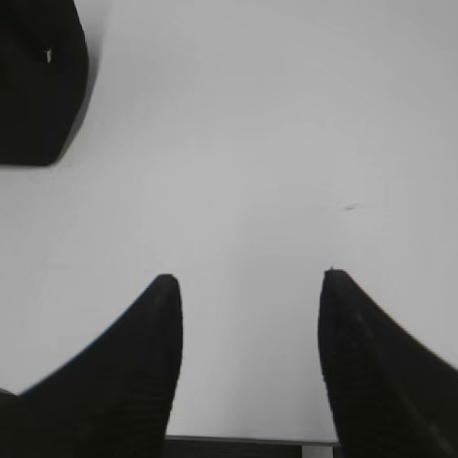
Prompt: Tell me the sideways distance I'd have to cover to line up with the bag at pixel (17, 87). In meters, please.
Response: left by 0.173 m

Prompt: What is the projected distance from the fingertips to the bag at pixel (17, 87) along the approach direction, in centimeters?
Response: 27.0 cm

